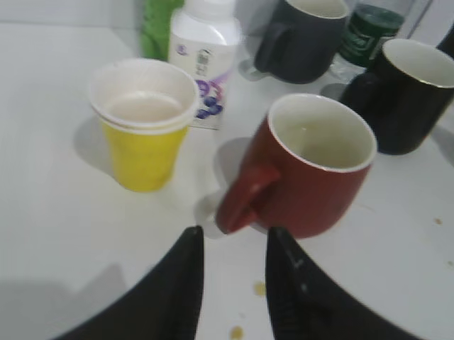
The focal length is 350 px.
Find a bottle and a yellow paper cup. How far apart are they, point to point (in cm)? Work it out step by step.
Bottle: at (206, 31), depth ≈ 27.2 cm
Yellow paper cup: at (144, 145), depth ≈ 22.7 cm
Gap in the image plane ≈ 9.8 cm
Depth gap = 27.2 - 22.7 = 4.5 cm
Distance = √(gap in the image plane² + depth gap²) = √(9.8² + 4.5²) = 10.8 cm
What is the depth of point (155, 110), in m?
0.261
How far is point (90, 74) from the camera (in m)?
0.363
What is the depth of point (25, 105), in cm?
31.6
